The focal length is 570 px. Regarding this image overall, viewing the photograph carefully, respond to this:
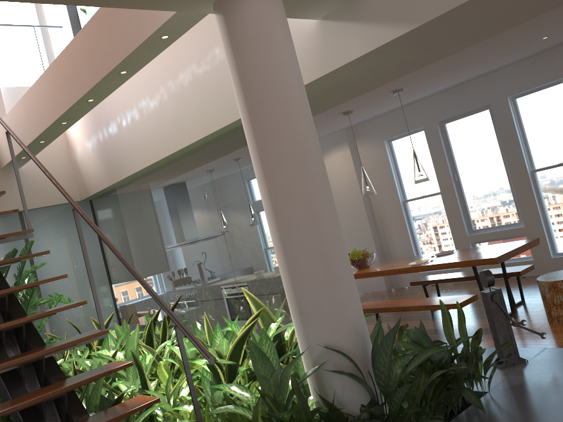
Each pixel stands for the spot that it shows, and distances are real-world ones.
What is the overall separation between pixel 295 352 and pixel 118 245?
10.8ft

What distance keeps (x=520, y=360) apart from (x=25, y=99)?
4270mm

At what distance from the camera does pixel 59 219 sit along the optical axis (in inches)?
241

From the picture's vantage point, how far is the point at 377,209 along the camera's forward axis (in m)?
9.26

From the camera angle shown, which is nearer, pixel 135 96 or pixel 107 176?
pixel 135 96

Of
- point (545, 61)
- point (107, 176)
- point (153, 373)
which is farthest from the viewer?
point (545, 61)

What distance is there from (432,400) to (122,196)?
3938mm

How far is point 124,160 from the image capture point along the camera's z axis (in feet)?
17.4

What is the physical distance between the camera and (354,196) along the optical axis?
9.41 metres

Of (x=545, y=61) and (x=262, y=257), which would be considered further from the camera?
(x=545, y=61)

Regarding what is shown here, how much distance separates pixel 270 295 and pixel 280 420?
1.84 metres

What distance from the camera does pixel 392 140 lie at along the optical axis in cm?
893

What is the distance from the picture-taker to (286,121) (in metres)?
2.52

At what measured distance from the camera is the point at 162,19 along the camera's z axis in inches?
121

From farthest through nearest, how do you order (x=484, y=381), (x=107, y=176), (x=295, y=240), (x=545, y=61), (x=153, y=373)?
(x=545, y=61) → (x=107, y=176) → (x=153, y=373) → (x=484, y=381) → (x=295, y=240)

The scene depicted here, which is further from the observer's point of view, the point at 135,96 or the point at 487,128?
the point at 487,128

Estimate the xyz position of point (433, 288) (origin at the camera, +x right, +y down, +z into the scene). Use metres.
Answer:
(2.22, 1.14, 8.43)

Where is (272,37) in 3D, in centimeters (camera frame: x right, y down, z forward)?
(-4, -78, 254)

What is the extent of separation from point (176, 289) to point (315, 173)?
3.10 metres

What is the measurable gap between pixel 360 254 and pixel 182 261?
2.52m

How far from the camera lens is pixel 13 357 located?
2.77 metres

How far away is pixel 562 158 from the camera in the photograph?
7.13m

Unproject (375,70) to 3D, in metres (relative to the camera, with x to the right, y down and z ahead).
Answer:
(0.58, -0.87, 3.54)
